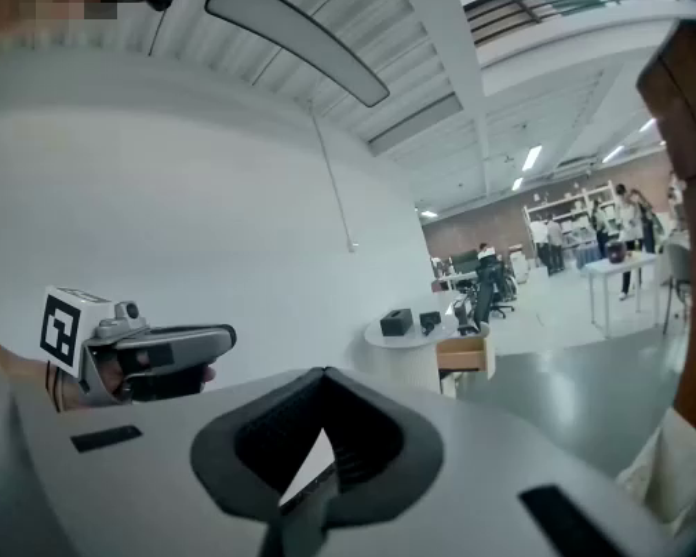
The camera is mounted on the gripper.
(1) Out of the surface at column 472, row 214 and the surface at column 426, row 105, which one is the farther away?
Solution: The surface at column 472, row 214
(2) Which is nearer in depth, the surface at column 179, row 368 or the surface at column 297, row 239?
Solution: The surface at column 179, row 368
(3) Looking at this photo, what's the depth of the surface at column 314, row 236?
Solution: 1.240 m
(4) Order the surface at column 368, row 98 and the surface at column 196, row 257 by distance to the camera: which is closest?
Solution: The surface at column 196, row 257
(5) The surface at column 368, row 98 is how far from the surface at column 426, row 105?
Solution: 1.089 m
